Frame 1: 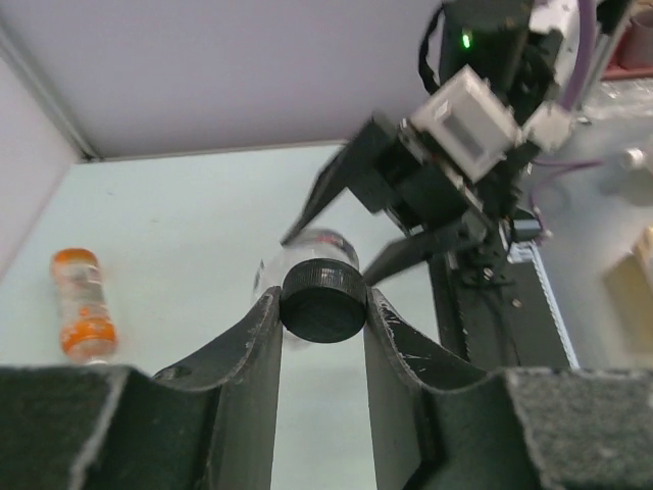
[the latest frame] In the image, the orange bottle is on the left.
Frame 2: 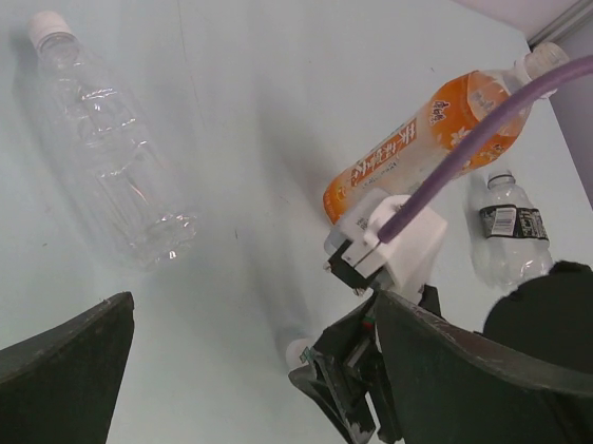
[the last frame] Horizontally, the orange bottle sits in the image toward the right.
